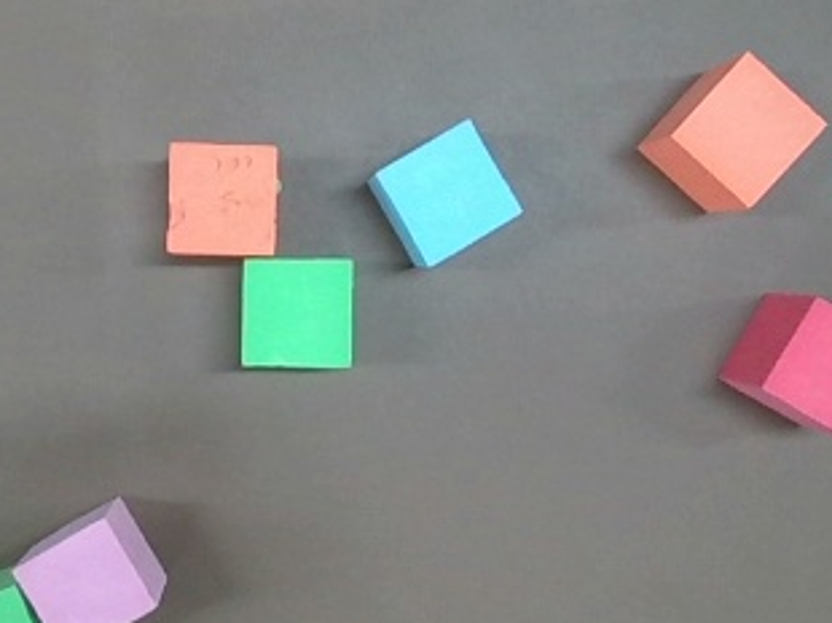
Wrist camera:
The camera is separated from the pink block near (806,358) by 0.573 m.
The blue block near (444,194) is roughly 0.064 m across.
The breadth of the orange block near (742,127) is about 0.075 m.
